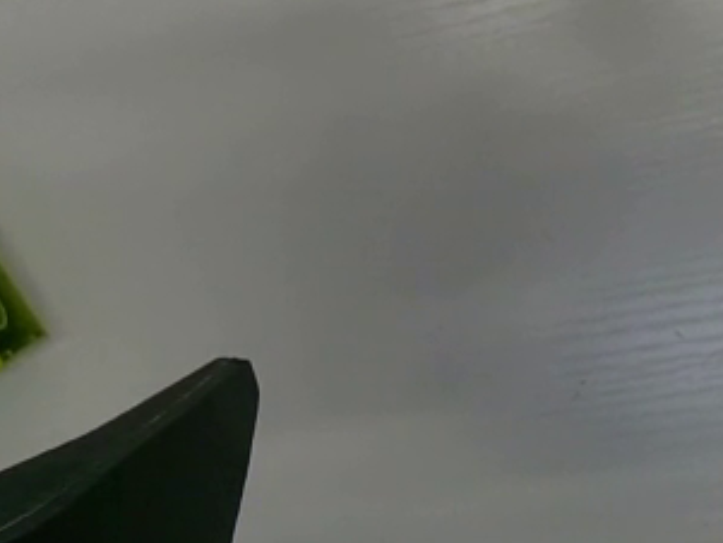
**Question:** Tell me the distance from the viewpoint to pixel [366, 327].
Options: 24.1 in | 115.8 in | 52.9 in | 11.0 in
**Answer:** 11.0 in

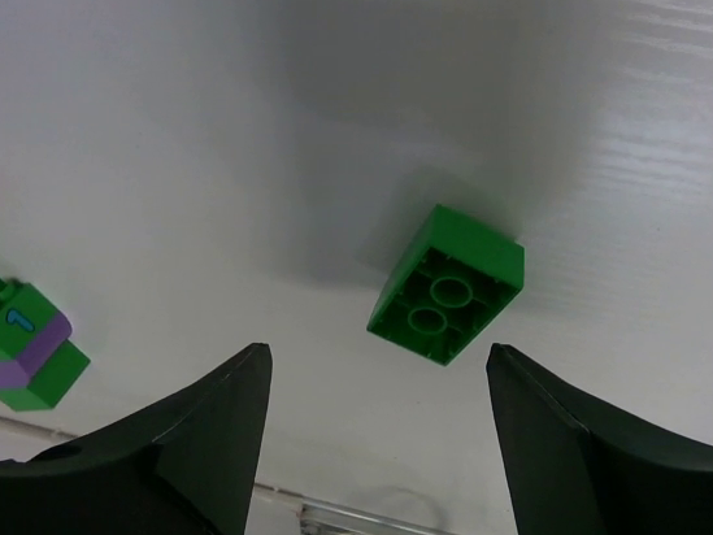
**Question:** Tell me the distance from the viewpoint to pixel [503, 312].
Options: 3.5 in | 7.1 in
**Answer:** 7.1 in

